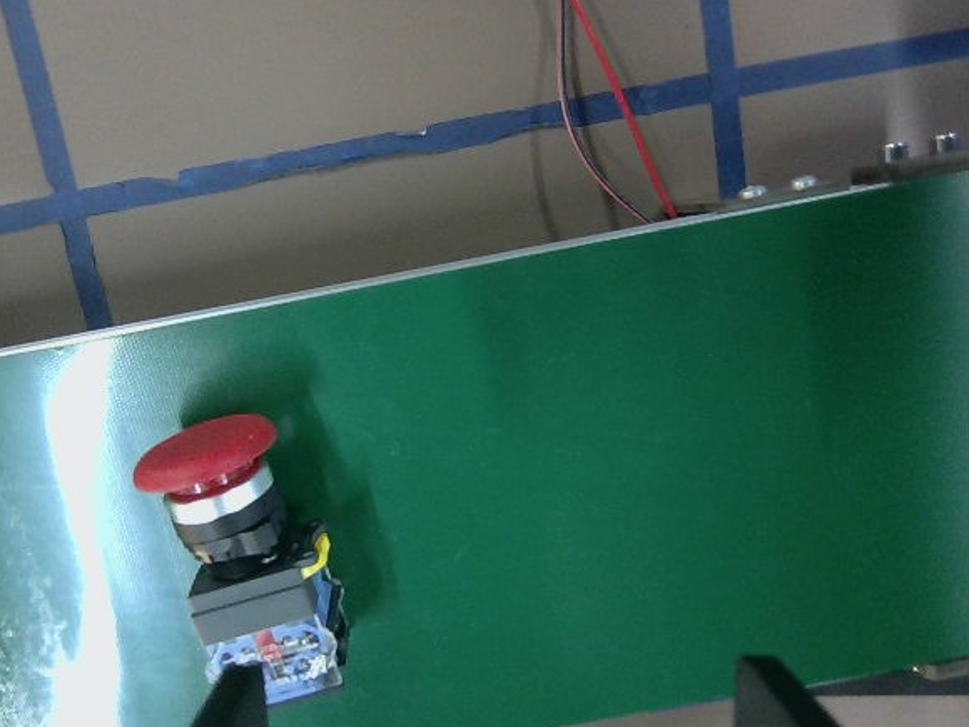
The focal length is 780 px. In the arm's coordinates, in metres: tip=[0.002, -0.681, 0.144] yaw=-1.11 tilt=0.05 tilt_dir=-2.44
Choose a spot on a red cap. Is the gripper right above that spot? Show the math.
Red cap: pixel (213, 455)
Where the gripper would land: (474, 547)
Offset right in the picture: about -0.070 m
Offset up in the picture: about 0.037 m
Picture right, in the arm's axes = (cos(yaw), sin(yaw)) = (cos(-1.11), sin(-1.11)) = (0.445, -0.896)
Picture up, in the arm's axes = (-sin(yaw), cos(yaw)) = (0.896, 0.445)
Move = offset right * picture right + offset up * picture up = -0.070 * (0.445, -0.896) + 0.037 * (0.896, 0.445) = (0.002, 0.079) m
Target = tip + move = (0.002, -0.681) + (0.002, 0.079) = (0.004, -0.602) m
Distance to move = sqrt(0.002^2 + 0.079^2) = 0.079 m
Lined up (within 0.02 m)? 0.079 >= 0.02, so no
